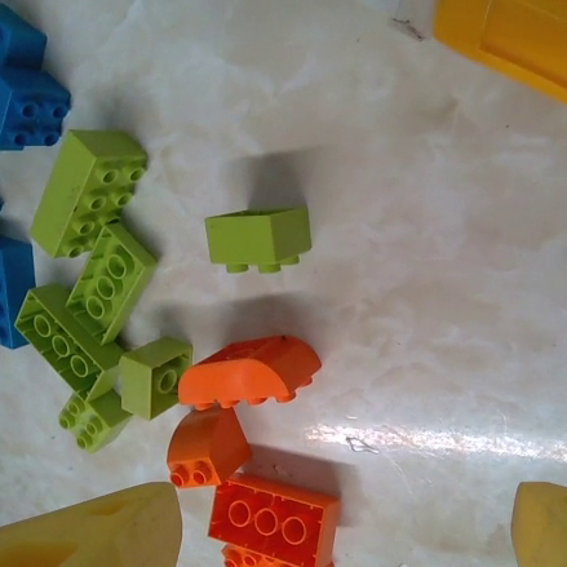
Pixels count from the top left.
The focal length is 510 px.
If someone at the camera is told to take the leftmost of the two, which do they pick, the green brick at [98, 171] or the orange lego at [253, 371]?
1: the orange lego
2: the green brick
Answer:
2
Counting items across the picture from one side, which side, left or right, should you count from for the orange lego at [253, 371] to be counted after the green brick at [98, 171]?
1: left
2: right
Answer:
1
